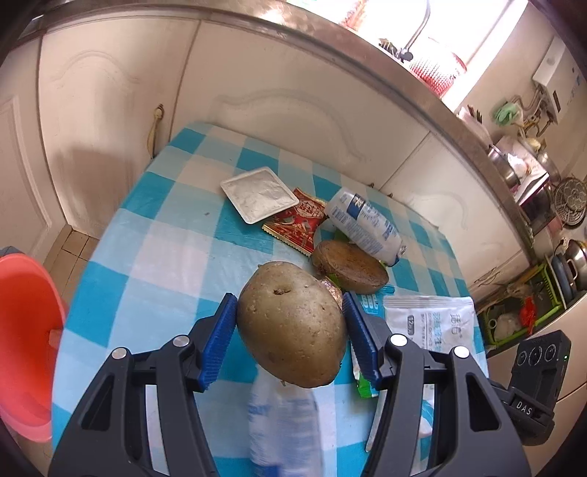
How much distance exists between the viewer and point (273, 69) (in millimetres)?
248

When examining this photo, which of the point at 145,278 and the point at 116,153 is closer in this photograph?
the point at 145,278

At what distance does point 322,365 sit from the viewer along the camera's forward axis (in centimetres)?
8.6

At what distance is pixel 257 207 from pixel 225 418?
0.183 m

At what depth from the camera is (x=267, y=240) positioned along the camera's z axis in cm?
21.4

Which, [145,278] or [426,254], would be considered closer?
[145,278]

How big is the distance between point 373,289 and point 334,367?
136 millimetres

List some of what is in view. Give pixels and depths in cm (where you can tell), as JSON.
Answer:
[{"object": "white bottle", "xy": [363, 224], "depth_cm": 21.3}, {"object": "blue checked table", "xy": [154, 257], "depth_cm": 15.2}, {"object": "white tray lid", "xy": [259, 193], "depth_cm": 22.8}, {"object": "red wrapper", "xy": [297, 224], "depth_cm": 22.4}, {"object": "orange bin", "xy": [26, 345]}, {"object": "large brown potato", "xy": [290, 323], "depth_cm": 9.2}]

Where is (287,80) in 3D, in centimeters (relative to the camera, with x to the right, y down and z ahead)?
(-0.4, -22.6, 26.2)

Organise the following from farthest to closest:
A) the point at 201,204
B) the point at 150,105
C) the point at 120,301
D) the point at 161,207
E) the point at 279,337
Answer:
the point at 150,105 → the point at 201,204 → the point at 161,207 → the point at 120,301 → the point at 279,337

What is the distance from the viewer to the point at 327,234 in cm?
26.0

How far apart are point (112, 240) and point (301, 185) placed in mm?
236

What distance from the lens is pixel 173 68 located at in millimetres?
228

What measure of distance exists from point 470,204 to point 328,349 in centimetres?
56.4

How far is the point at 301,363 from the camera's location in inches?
3.36

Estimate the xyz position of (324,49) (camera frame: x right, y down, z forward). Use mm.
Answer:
(46, -254, 218)

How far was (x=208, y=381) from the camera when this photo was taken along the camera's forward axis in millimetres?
62

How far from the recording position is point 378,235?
8.28 inches
